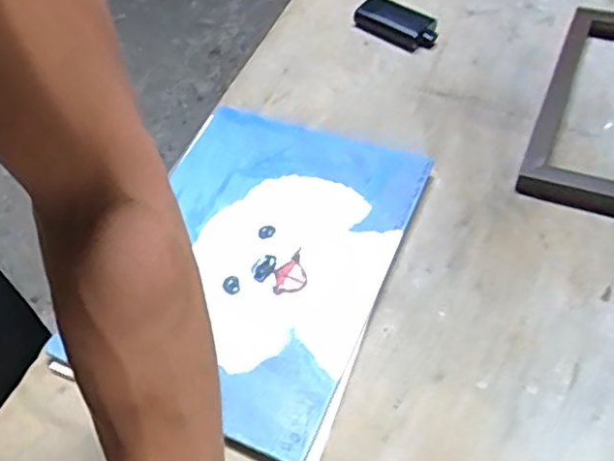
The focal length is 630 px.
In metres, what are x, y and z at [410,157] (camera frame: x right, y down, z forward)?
(0.097, -0.069, 0.603)

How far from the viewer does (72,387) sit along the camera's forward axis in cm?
48.9

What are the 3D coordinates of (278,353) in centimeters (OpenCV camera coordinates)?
(-2.2, 9.7, 48.9)

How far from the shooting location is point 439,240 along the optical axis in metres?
0.558

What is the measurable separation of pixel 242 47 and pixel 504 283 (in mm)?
1543

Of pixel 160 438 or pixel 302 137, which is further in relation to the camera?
pixel 302 137

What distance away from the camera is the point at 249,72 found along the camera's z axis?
28.06 inches

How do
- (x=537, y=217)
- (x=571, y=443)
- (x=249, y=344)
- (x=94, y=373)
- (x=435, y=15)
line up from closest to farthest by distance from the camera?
(x=94, y=373) → (x=571, y=443) → (x=249, y=344) → (x=537, y=217) → (x=435, y=15)

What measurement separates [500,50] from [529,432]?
0.427 meters

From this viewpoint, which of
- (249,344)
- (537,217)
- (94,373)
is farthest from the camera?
(537,217)

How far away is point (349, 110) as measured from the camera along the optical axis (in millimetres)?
663

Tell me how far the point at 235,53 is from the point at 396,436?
1612 mm

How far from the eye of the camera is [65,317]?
0.938ft

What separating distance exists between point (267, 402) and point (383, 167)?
0.251m

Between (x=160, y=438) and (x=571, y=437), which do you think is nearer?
(x=160, y=438)

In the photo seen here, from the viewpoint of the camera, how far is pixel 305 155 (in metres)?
0.606

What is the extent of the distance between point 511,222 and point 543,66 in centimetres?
21.2

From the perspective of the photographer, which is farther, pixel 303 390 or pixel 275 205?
pixel 275 205

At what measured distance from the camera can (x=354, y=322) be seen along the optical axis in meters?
0.504

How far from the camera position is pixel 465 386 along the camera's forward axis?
1.557 feet

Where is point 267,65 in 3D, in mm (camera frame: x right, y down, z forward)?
(-44, -186, 709)

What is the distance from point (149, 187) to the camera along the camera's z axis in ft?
0.862

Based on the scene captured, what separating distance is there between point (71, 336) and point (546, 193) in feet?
1.500
